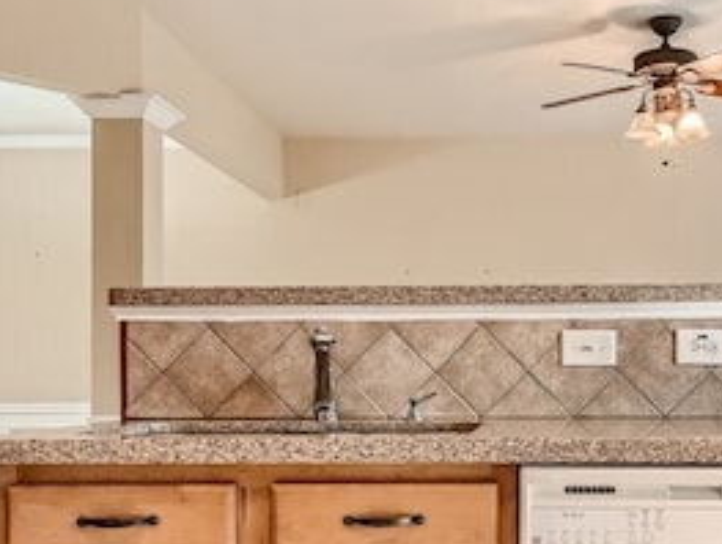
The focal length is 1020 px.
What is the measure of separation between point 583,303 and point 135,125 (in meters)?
3.15

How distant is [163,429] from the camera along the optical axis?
240 centimetres

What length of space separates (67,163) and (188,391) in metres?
6.05

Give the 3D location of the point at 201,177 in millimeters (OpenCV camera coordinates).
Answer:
(-1131, -673, 7896)

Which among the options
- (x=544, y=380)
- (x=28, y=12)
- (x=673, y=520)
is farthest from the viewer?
(x=28, y=12)

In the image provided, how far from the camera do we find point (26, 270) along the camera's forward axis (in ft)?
26.4

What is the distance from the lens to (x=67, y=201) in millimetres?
8098

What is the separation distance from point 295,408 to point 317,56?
3.73m

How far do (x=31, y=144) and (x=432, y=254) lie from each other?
3076 mm

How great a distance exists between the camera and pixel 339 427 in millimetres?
2300

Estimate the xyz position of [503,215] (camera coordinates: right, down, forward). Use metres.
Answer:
(1.06, -0.41, 7.47)

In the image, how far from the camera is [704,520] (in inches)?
66.6

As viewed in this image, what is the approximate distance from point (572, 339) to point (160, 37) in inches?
143

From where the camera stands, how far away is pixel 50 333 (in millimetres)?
7987

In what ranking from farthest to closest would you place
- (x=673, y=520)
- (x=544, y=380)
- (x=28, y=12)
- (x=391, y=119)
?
(x=391, y=119) → (x=28, y=12) → (x=544, y=380) → (x=673, y=520)

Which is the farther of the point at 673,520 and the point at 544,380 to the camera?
the point at 544,380

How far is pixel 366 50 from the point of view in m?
5.69

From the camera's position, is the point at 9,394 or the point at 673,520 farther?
the point at 9,394

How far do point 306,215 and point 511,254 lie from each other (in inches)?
60.8

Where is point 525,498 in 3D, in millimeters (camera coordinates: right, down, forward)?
(291, 401, 1761)

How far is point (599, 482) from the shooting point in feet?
5.70

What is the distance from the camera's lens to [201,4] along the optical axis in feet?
16.6

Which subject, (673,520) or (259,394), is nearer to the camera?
(673,520)
